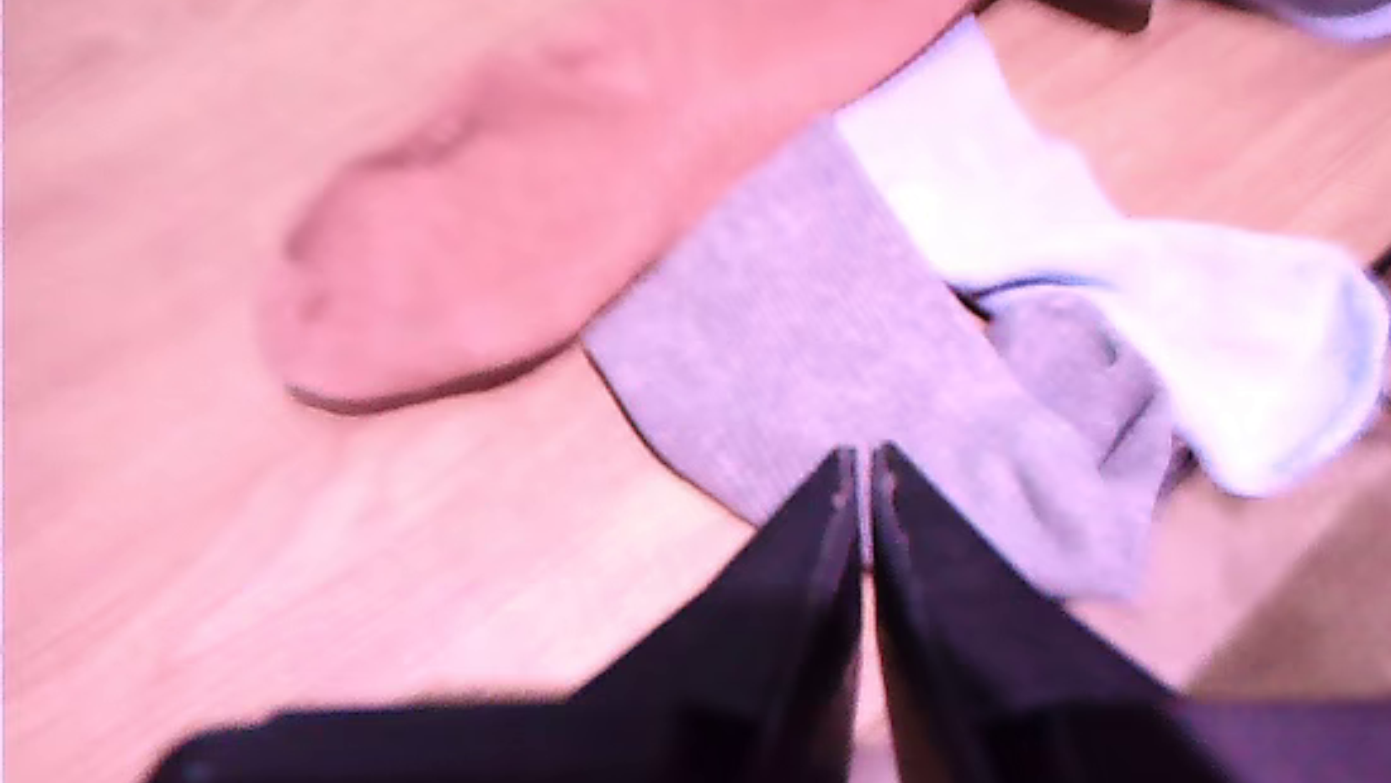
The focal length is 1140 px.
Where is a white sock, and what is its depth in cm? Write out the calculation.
Location: (1266, 332)
Endpoints: (889, 78), (1362, 428)
Apparent size = sqrt((1362 - 889)**2 + (428 - 78)**2) = 588 px
Actual size ~ 16.8 cm
Distance = focal length * actual size / apparent size = 1140 * 16.8 / 588 = 32.6 cm
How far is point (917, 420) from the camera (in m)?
0.296
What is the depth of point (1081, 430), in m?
0.299
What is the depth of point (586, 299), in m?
0.315
